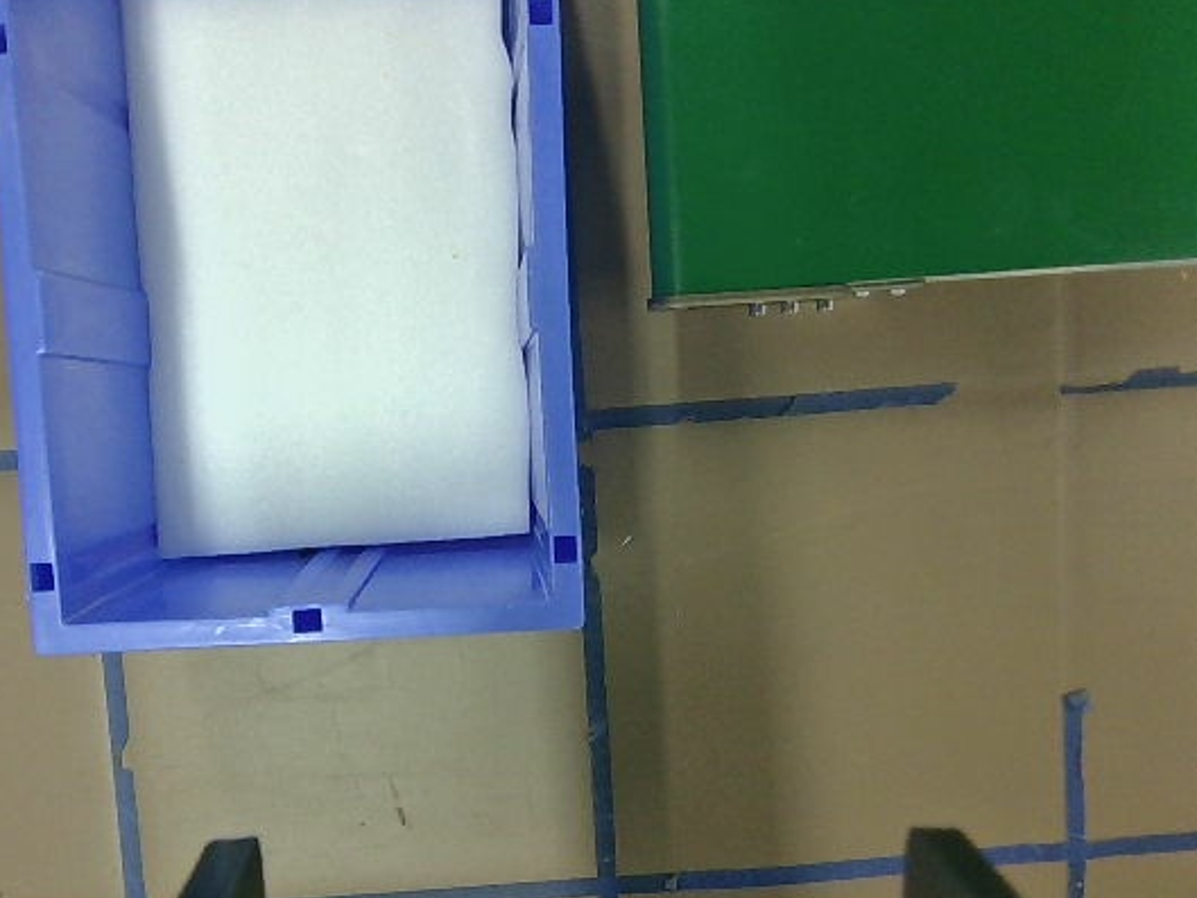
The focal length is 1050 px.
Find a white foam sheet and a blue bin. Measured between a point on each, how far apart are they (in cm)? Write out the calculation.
White foam sheet: pixel (324, 136), depth ≈ 47.2 cm
Blue bin: pixel (105, 593), depth ≈ 42.3 cm
Difference across the image ≈ 21.6 cm
Depth difference = 47.2 - 42.3 = 4.9 cm
Total distance = sqrt(difference across the image^2 + depth difference^2) = sqrt(21.6^2 + 4.9^2) = 22.1 cm
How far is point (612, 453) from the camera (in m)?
0.518
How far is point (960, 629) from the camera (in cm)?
52.6
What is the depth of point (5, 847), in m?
0.540
